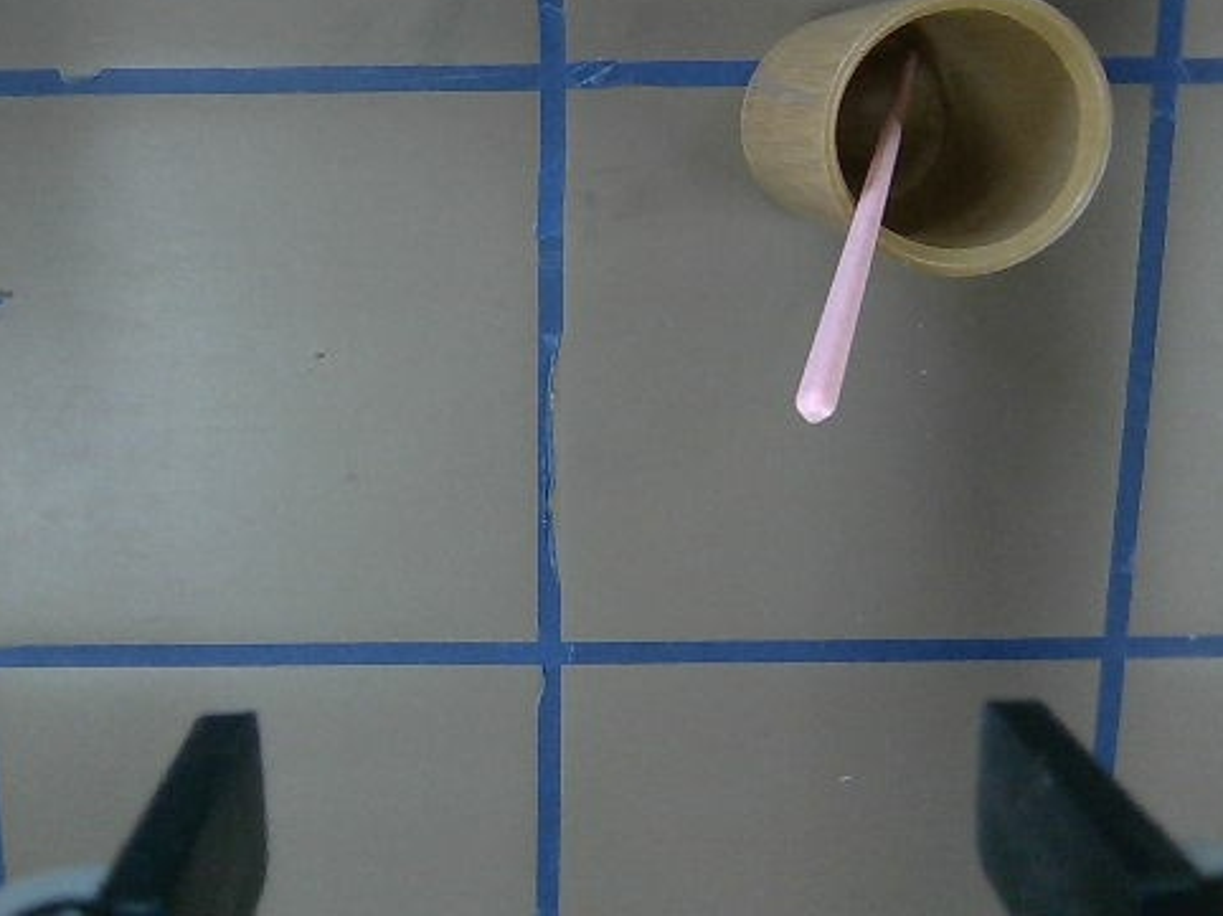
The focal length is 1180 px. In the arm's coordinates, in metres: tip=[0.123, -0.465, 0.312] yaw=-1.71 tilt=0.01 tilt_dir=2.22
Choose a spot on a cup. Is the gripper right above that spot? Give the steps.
Cup: pixel (1008, 130)
Where the gripper would land: (560, 359)
Error right in the picture ≈ 0.149 m
Error up in the picture ≈ 0.085 m
Picture right, in the arm's axes = (cos(yaw), sin(yaw)) = (cos(-1.71), sin(-1.71)) = (-0.139, -0.990)
Picture up, in the arm's axes = (-sin(yaw), cos(yaw)) = (0.990, -0.139)
Move = error right × picture right + error up × picture up = 0.149 × (-0.139, -0.990) + 0.085 × (0.990, -0.139) = (0.063, -0.159) m
Goal = tip + move = (0.123, -0.465) + (0.063, -0.159) = (0.186, -0.624) m
Distance to move = √(0.063² + (-0.159)²) = 0.171 m
Lined up (within 0.02 m)? 0.171 ≥ 0.02, so no
